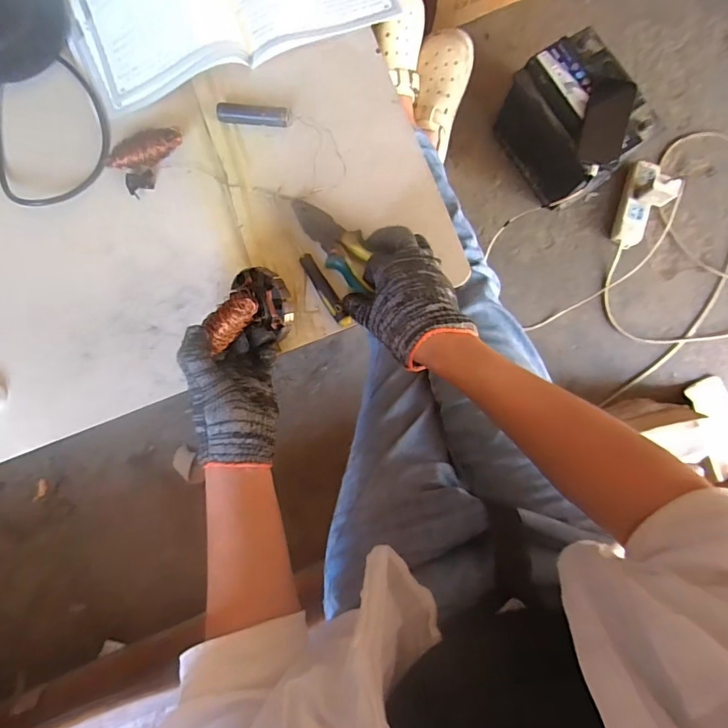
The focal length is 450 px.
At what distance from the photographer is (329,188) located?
47.8 cm

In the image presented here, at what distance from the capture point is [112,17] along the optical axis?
485 millimetres

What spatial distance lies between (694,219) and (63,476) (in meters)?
1.40

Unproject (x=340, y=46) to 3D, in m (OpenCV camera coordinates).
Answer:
(-0.026, -0.357, 0.507)

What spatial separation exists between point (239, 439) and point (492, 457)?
11.27 inches

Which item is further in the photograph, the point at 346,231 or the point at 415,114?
the point at 415,114

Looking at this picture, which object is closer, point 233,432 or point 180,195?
point 233,432

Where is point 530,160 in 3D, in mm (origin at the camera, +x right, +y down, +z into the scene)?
(323, -396, 877)

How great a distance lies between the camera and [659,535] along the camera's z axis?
0.982ft

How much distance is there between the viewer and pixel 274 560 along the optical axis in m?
0.39

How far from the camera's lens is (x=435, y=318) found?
15.43 inches

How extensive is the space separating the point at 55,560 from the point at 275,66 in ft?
3.19

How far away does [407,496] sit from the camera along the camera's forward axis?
1.597 ft

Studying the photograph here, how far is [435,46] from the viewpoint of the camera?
0.78 metres

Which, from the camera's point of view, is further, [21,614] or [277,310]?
[21,614]

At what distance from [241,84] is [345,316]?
289 millimetres

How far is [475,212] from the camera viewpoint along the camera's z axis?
94.0 cm

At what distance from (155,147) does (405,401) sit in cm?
40.3

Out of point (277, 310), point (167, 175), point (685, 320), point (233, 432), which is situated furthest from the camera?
point (685, 320)

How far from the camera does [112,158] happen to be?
1.569 ft

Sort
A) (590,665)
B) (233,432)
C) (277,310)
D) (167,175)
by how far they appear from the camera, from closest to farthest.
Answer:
(590,665)
(233,432)
(277,310)
(167,175)

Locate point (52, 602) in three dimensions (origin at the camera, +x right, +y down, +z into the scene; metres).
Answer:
(-0.612, 0.469, 0.903)

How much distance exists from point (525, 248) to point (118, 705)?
985mm
